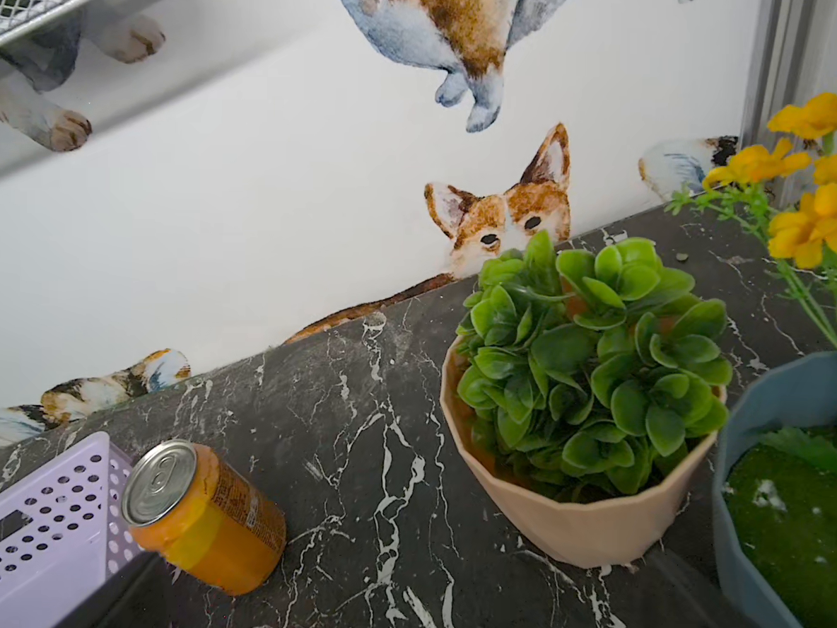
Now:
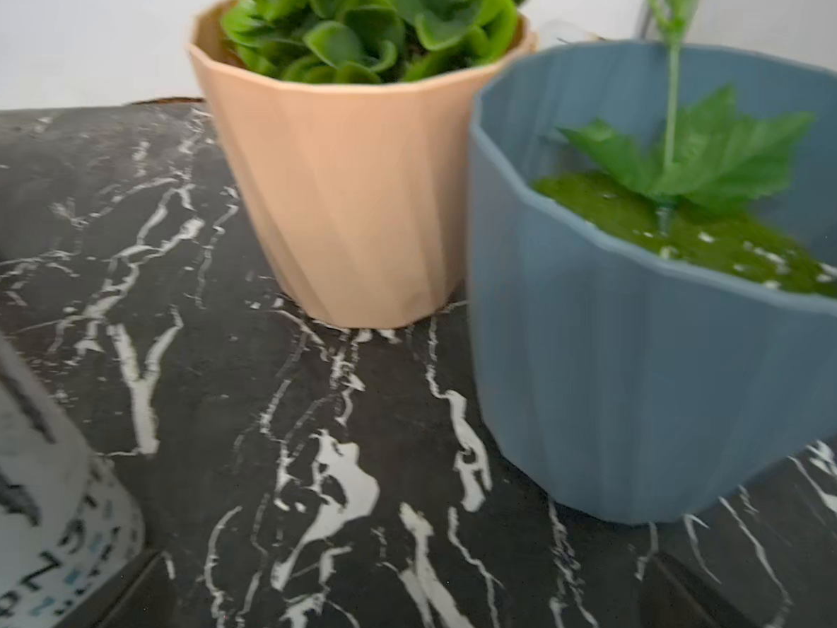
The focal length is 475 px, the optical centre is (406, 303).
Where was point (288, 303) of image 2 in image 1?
[527, 541]
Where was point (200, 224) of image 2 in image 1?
[423, 462]
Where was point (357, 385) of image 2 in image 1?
[620, 626]
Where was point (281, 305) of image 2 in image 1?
[522, 544]
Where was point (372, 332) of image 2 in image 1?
[612, 566]
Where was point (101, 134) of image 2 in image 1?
[307, 375]
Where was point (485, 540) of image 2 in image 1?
out of view
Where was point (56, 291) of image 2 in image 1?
[348, 560]
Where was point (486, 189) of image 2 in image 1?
[763, 607]
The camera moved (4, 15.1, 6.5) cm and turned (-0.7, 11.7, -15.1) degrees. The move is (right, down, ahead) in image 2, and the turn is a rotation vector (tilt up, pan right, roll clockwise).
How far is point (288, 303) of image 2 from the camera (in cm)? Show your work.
Match in image 1: (527, 541)
Lens distortion: small, but non-square pixels can throw off triangulation
Depth ≈ 25.8 cm
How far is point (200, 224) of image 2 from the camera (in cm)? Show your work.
Match in image 1: (423, 462)
Lens distortion: small, but non-square pixels can throw off triangulation
Depth ≈ 30.6 cm
